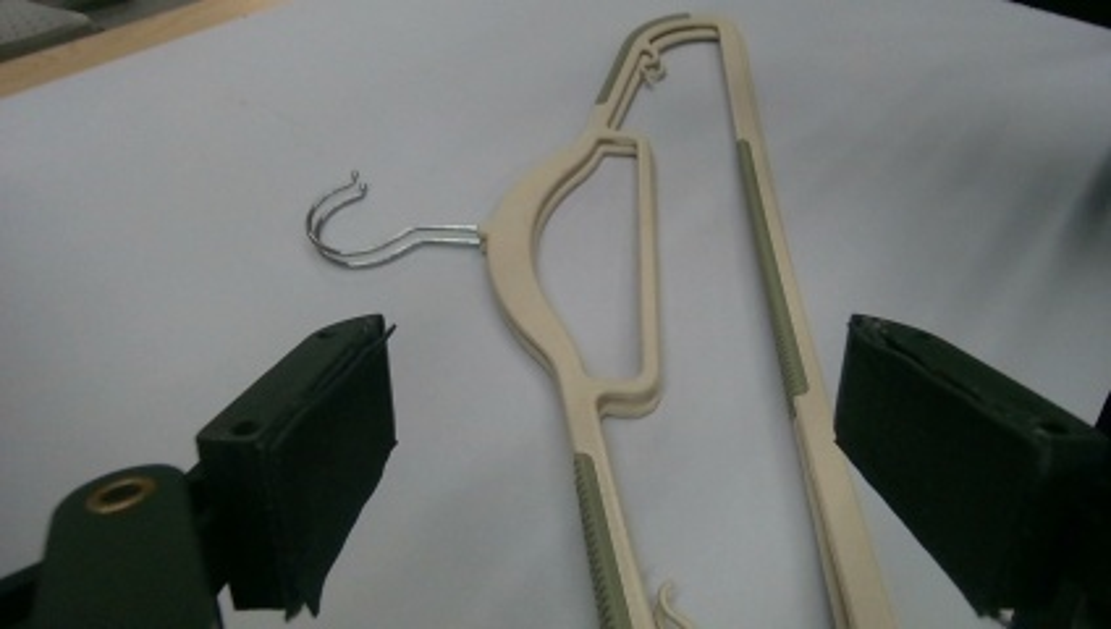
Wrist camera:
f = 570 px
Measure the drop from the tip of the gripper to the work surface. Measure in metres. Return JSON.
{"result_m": 0.086}

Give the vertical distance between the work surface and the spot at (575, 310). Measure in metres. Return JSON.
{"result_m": 0.000}

